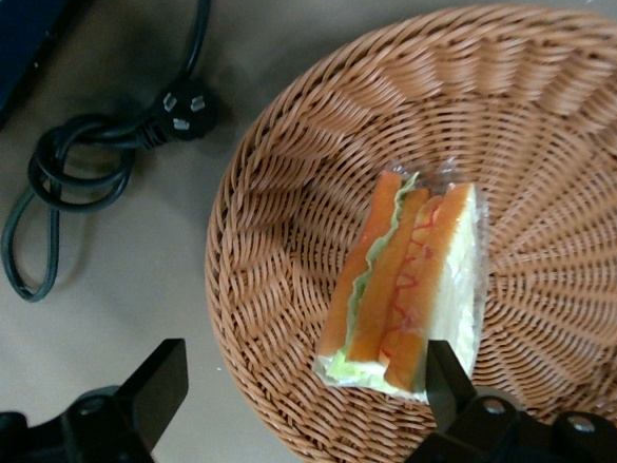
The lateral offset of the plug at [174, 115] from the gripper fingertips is 8.4 centimetres left.
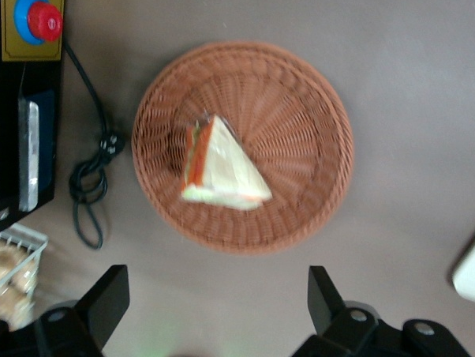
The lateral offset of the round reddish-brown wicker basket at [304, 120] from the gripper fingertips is 9.7 centimetres right.
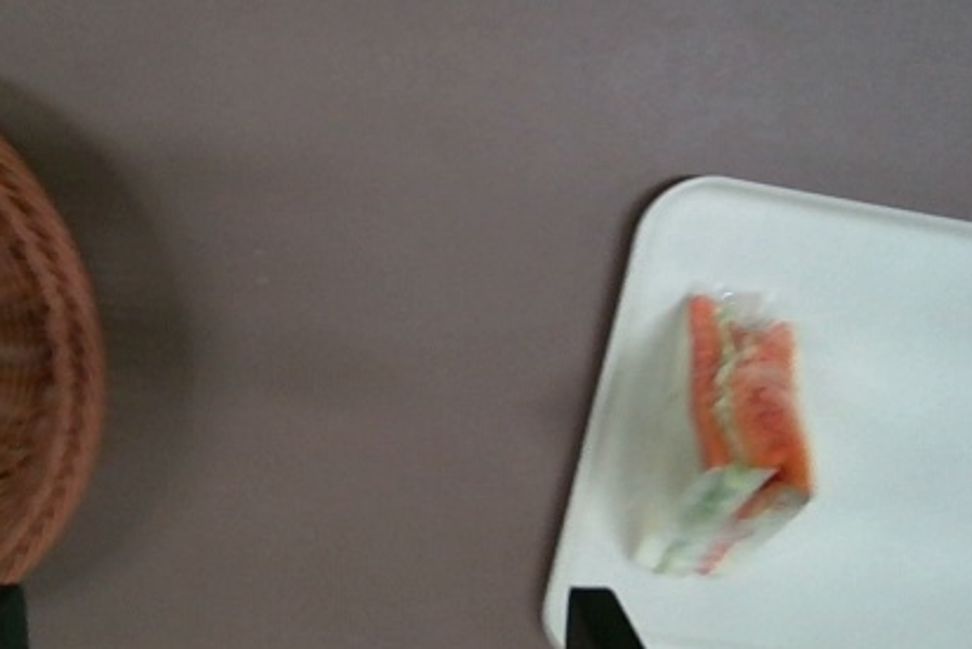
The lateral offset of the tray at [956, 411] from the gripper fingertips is 31.3 centimetres right.
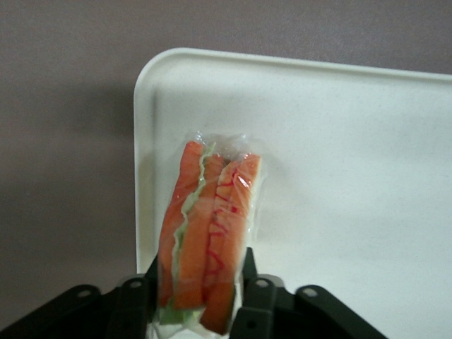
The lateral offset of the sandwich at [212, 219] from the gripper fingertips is 0.4 centimetres right.
